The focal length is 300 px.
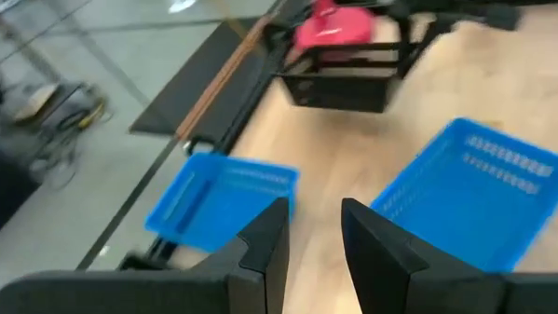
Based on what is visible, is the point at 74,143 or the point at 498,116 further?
the point at 74,143

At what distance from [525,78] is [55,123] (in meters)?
2.738

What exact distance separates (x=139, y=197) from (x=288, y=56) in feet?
4.383

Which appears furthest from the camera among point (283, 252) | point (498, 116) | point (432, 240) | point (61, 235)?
point (61, 235)

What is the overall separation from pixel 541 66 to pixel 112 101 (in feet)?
8.485

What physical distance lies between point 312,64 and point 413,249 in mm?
402

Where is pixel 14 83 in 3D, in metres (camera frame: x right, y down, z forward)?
(-2.285, -0.636, 2.658)

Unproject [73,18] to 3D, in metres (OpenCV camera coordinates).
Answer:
(-2.624, -1.770, 3.918)

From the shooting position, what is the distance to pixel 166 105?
2119 millimetres

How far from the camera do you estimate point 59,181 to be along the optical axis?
189.1 cm

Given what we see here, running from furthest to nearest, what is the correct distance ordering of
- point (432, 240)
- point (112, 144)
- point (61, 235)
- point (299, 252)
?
point (112, 144)
point (61, 235)
point (299, 252)
point (432, 240)

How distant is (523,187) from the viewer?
0.963 feet

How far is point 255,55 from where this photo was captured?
0.609 metres

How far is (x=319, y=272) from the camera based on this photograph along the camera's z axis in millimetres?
305

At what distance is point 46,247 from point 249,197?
1696mm

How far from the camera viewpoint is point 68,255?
4.837ft

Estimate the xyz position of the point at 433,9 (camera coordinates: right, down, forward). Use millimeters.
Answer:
(169, -160, 325)

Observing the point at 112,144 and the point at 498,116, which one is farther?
the point at 112,144

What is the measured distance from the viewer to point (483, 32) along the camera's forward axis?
18.90 inches

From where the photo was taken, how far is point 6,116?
2246mm

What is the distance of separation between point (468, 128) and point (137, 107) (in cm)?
228.0

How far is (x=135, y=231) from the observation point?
4.796 feet

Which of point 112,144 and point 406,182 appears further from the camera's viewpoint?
point 112,144
